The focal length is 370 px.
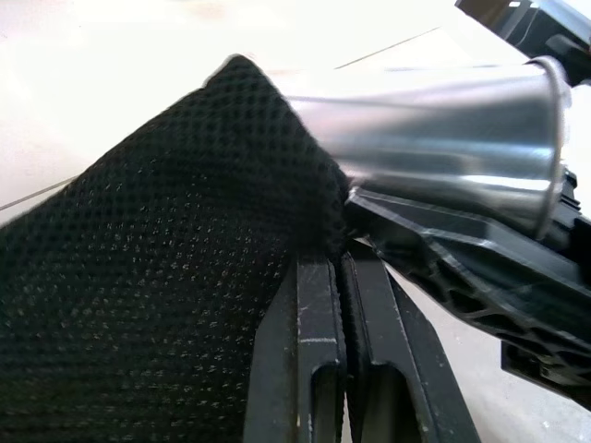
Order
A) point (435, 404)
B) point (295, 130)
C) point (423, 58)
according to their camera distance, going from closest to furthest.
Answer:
point (435, 404)
point (295, 130)
point (423, 58)

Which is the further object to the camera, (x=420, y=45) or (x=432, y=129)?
(x=420, y=45)

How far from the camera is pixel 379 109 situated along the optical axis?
88 mm

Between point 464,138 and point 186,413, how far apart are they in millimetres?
88

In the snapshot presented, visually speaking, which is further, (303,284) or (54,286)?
(54,286)

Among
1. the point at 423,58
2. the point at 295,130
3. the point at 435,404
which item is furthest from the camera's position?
the point at 423,58

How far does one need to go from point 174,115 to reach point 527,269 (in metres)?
0.095

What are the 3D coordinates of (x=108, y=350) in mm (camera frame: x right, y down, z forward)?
(-44, 30, 86)

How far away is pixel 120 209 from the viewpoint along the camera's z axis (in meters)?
0.092

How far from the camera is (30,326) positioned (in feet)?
0.287

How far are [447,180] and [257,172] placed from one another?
43 mm

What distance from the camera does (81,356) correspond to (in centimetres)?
8.5

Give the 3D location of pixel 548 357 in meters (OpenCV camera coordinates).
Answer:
(0.060, 0.032, 0.086)

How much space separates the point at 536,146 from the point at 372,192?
0.043 meters

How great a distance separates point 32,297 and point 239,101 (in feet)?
0.233

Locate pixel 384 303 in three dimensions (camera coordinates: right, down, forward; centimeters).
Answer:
(1.6, 1.4, 6.3)

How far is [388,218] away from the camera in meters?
0.070

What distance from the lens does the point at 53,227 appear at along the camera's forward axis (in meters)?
0.092

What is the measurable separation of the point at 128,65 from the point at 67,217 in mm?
176

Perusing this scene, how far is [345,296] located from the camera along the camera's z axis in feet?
0.221

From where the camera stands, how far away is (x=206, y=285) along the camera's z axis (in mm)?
92

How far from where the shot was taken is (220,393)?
0.084m

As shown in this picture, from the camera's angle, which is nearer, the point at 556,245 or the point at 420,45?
the point at 556,245
